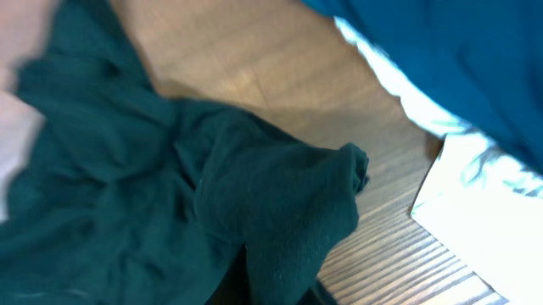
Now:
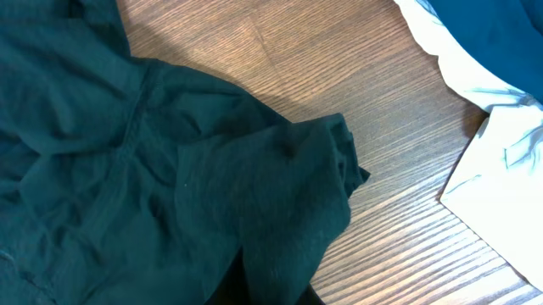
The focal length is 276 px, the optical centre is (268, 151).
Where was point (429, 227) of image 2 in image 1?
[402, 239]
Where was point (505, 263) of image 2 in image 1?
[471, 272]
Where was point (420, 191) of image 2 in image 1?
[392, 206]
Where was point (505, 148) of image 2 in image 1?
[461, 170]
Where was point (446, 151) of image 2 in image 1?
[413, 172]
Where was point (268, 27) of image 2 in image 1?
[264, 75]
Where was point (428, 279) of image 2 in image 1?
[405, 287]
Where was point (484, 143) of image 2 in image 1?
[444, 166]
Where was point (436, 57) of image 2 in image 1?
[399, 97]
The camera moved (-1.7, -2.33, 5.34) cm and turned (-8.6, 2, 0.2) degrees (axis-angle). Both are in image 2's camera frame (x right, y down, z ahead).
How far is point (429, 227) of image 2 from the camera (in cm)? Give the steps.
Match in image 1: (402, 239)
Lens distortion: small
Corrected for the turn = (402, 239) rotated by (8.6, -2, -0.2) degrees = (386, 194)
Shift in x = 386 - 429 = -43 px
Pixels from centre = 386 - 268 = 118 px
Depth = (focal length * move right - pixels from centre * move ahead) / shift = (276 * (-1.7) - 118 * 5.34) / (-43) = (-469.2 - 630.12) / (-43) = -1099.32 / (-43) = 25.6 cm
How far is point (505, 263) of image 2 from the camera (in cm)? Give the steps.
Match in image 1: (471, 272)
Lens distortion: small
Corrected for the turn = (471, 272) rotated by (8.6, -2, -0.2) degrees = (447, 223)
Shift in x = 447 - 505 = -58 px
Pixels from centre = 447 - 268 = 179 px
Depth = (focal length * move right - pixels from centre * move ahead) / shift = (276 * (-1.7) - 179 * 5.34) / (-58) = (-469.2 - 955.86) / (-58) = -1425.06 / (-58) = 24.6 cm
